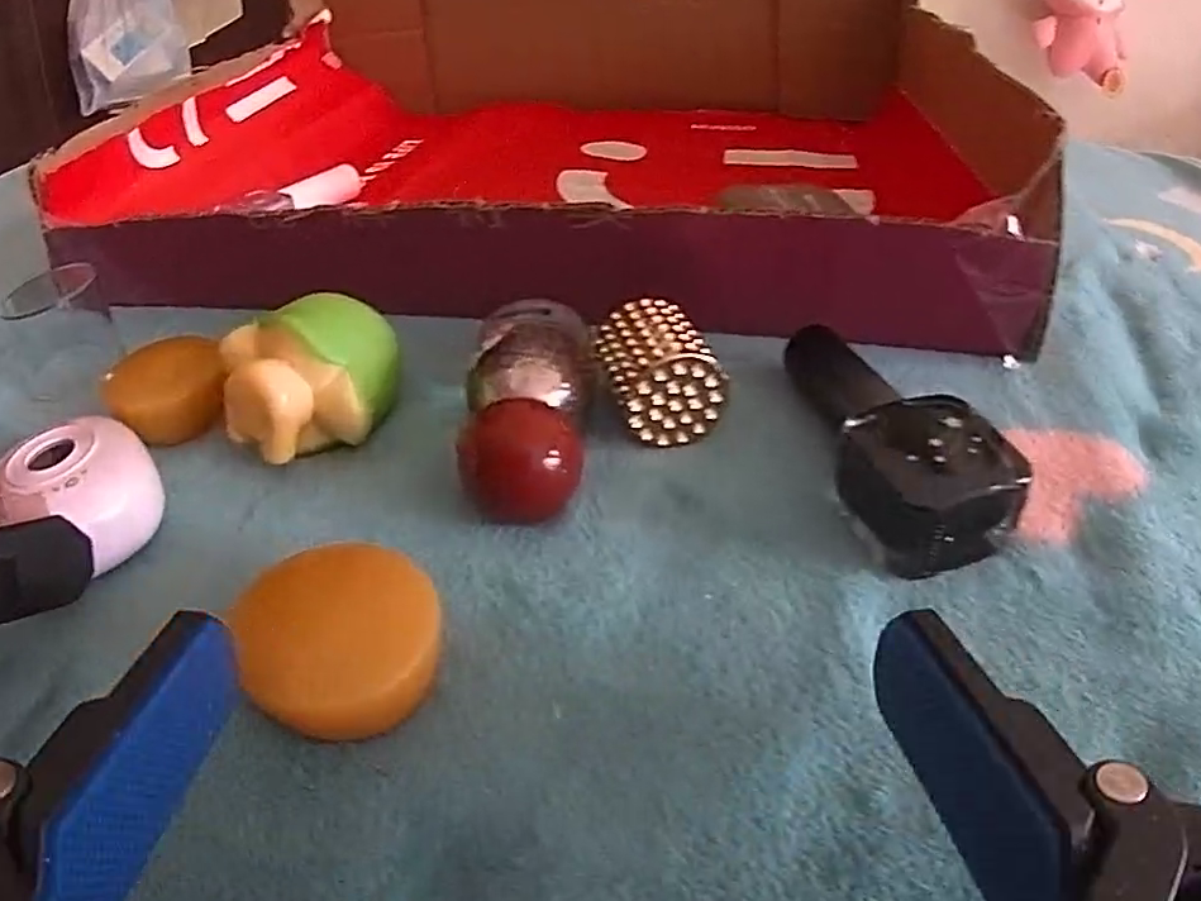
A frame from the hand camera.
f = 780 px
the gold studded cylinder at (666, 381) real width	2.4 centimetres
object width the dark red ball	2.6 centimetres
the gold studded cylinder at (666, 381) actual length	3.7 centimetres
